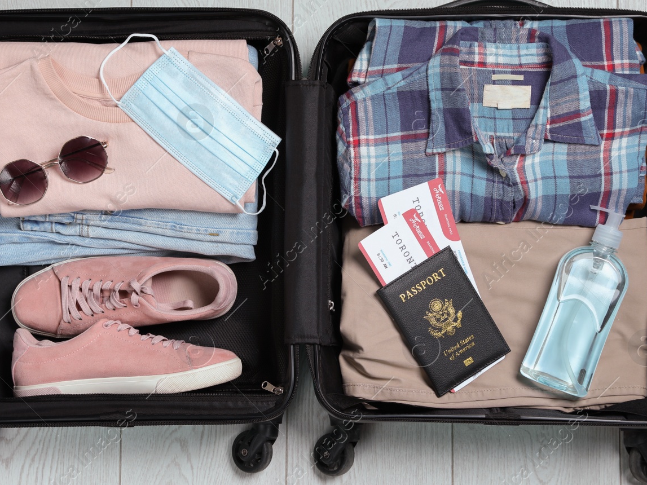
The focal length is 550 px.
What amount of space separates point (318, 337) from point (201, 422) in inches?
8.5

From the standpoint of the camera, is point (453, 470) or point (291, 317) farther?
point (453, 470)

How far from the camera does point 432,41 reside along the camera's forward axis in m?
0.84

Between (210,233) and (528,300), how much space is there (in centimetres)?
51

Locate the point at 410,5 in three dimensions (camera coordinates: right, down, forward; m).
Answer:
(0.17, -0.45, 1.04)

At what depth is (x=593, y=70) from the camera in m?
0.82

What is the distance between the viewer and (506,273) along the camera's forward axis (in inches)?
33.9

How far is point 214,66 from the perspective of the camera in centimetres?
83

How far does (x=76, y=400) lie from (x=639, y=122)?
93 centimetres

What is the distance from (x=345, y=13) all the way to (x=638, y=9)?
0.56 metres

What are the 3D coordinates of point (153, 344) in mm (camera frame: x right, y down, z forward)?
(-276, 166, 878)

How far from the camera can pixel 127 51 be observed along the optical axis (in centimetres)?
83

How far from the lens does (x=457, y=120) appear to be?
81 centimetres

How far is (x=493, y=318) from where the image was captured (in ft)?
2.82

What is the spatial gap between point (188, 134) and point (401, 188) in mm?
337

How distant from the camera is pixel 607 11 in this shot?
0.83 metres

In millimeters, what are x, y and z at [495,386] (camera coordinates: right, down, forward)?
(262, 220, 843)

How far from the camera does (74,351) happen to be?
0.86m

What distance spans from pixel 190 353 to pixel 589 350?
2.02ft

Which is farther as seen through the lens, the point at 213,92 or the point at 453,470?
the point at 453,470

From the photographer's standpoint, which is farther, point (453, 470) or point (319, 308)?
point (453, 470)
